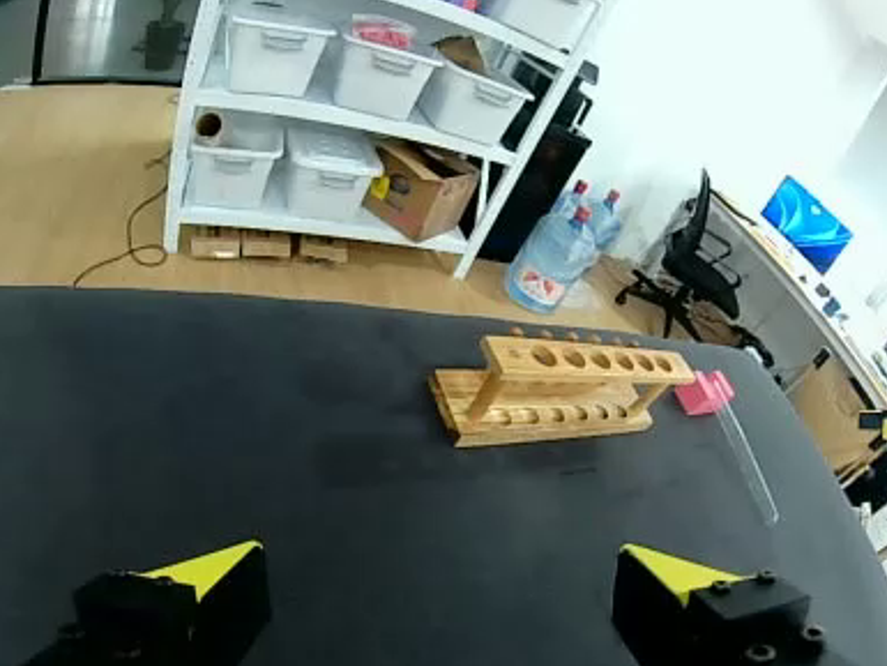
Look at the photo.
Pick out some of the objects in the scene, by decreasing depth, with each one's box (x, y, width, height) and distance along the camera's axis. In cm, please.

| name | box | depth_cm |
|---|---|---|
| large water bottle | [592, 189, 30, 62] | 227.5 |
| computer monitor | [763, 175, 89, 99] | 223.9 |
| black office chair | [615, 171, 127, 170] | 208.8 |
| large water bottle | [507, 205, 90, 108] | 183.6 |
| cardboard box | [300, 235, 48, 30] | 166.0 |
| cardboard box | [364, 141, 115, 101] | 159.1 |
| cardboard box | [242, 228, 51, 30] | 155.5 |
| white storage shelf | [182, 173, 286, 83] | 148.1 |
| cardboard box | [191, 226, 51, 32] | 147.7 |
| white plastic bin | [286, 127, 96, 94] | 142.3 |
| white plastic bin | [419, 60, 113, 85] | 135.9 |
| white plastic bin | [187, 115, 96, 92] | 132.6 |
| white storage shelf | [191, 55, 323, 111] | 123.4 |
| white plastic bin | [334, 32, 108, 88] | 123.3 |
| white plastic bin | [228, 7, 108, 90] | 105.8 |
| wooden test tube rack | [429, 334, 264, 113] | 42.0 |

